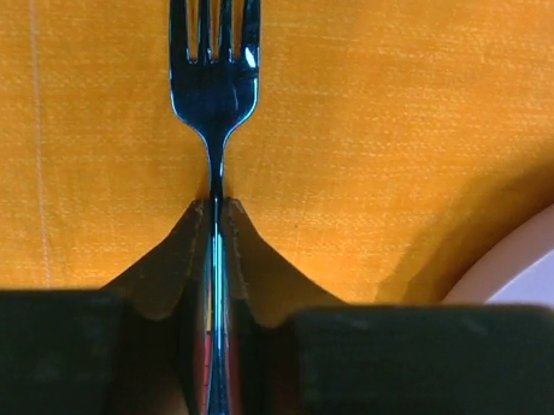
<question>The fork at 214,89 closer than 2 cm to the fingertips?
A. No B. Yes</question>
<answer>A</answer>
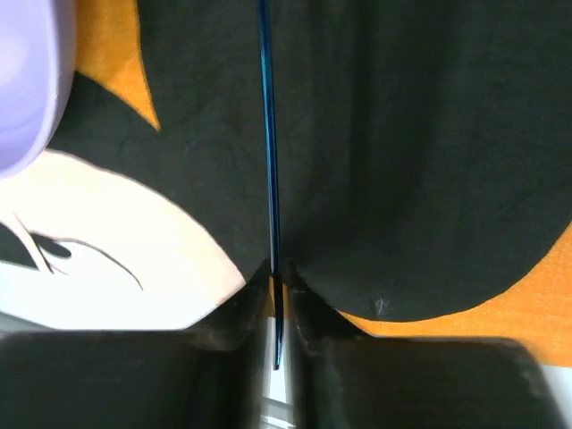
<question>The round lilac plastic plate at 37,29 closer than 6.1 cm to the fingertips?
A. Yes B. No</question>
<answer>B</answer>
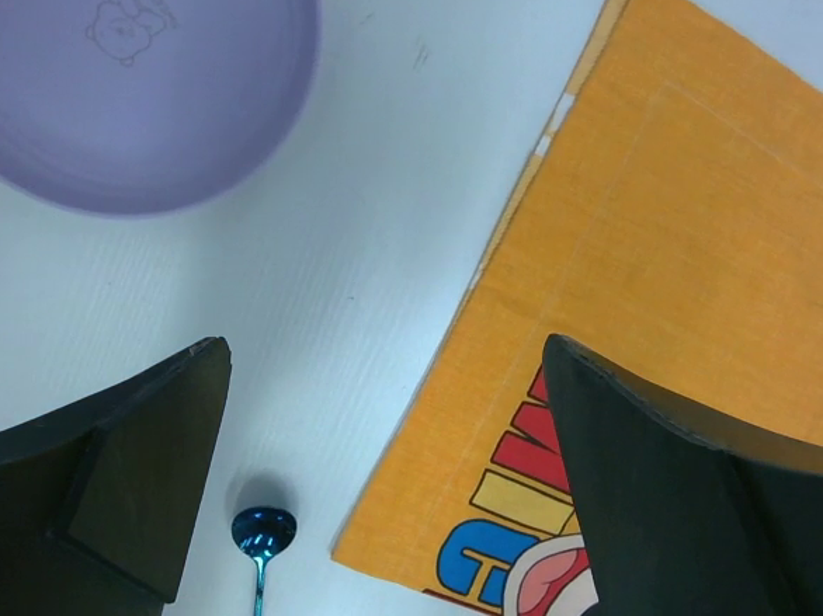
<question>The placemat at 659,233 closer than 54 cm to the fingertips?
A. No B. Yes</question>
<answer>B</answer>
